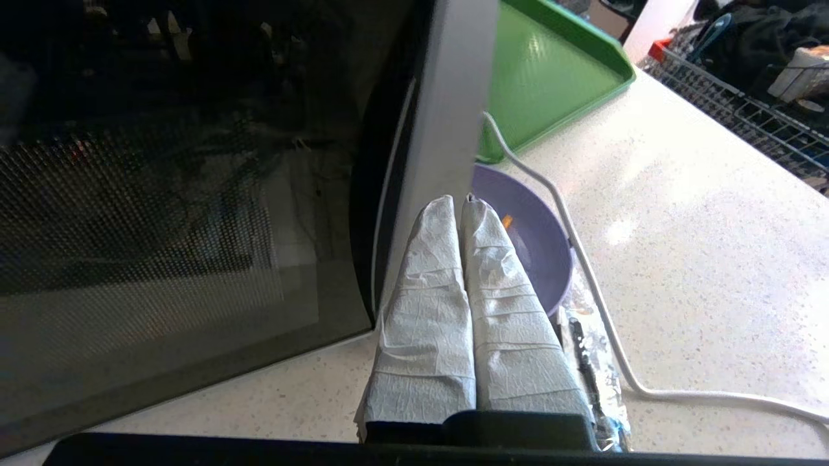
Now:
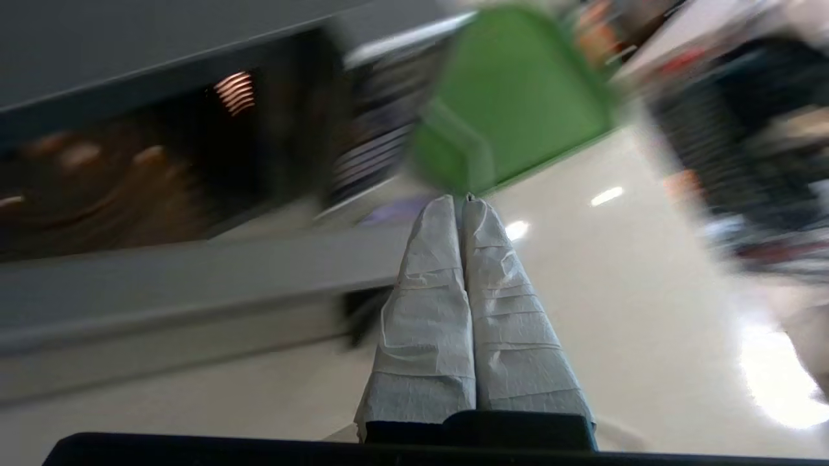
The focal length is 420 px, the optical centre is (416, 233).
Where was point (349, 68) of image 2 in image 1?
out of view
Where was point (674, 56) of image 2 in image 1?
[656, 49]
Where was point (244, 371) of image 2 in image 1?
[225, 409]
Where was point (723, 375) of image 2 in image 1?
out of view
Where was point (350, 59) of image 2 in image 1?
out of view
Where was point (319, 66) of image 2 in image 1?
out of view
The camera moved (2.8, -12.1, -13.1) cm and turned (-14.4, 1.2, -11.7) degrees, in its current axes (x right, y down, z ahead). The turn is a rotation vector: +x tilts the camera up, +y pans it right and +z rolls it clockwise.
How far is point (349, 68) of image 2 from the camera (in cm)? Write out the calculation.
Match in image 1: out of view, so can't triangulate
Estimated depth ≈ 26.4 cm
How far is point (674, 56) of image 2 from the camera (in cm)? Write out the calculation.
Match in image 1: (656, 49)
Lens distortion: small
With the camera's turn undone = (656, 49) rotated by (14.4, -1.2, 11.7) degrees = (725, -28)
Parallax in y = -28 - 56 = -84 px
Pixels from centre = -28 - 233 = -261 px
Depth = (focal length · move down - pixels from centre · move ahead) / parallax = (420 · (-12.1) - (-261) · (-13.1)) / (-84) = (-5082 - 3419.1) / (-84) = -8501.1 / (-84) = 101.2 cm
